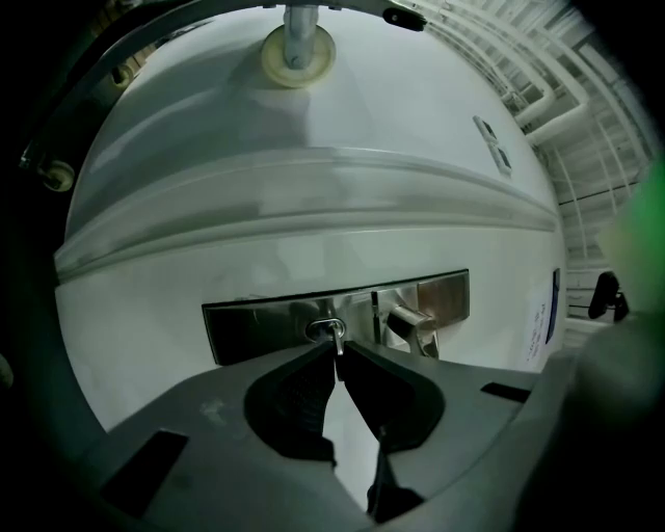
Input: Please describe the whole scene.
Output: A gripper with black finger tips is reaching toward a shiny metal plate on a white panel, with a small metal piece at its tips. A short metal lever sticks out from the right part of the plate. White pipes and a pale ribbed surface can be seen at the upper right, and the corners of the view are dark.
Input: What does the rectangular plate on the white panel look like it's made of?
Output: It looks like shiny, polished metal, probably steel.
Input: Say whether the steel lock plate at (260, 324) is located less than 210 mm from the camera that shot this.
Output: Yes.
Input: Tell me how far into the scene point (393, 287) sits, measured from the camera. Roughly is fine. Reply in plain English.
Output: The camera is 150 mm from point (393, 287).
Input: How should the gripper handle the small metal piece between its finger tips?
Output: It should hold it firmly but gently and keep it lined up with the plate, so that it doesn't slip or bend.
